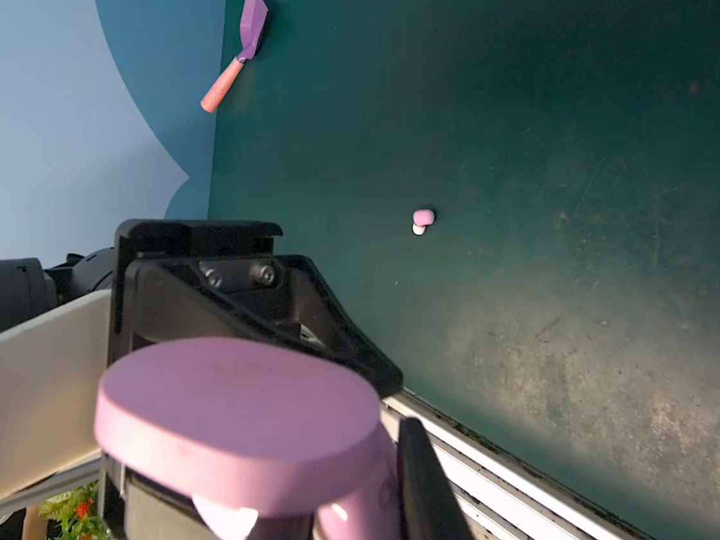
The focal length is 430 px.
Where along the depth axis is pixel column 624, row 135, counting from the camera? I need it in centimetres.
Roughly 31.0 centimetres from the viewpoint.

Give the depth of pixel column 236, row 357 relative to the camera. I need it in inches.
Roughly 3.9 inches from the viewpoint.

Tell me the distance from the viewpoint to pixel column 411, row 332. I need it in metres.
0.463 metres, roughly.

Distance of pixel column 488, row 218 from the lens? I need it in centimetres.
Maybe 39.0 centimetres.

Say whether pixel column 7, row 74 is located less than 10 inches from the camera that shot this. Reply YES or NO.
NO.

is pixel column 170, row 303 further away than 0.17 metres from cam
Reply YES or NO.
NO.

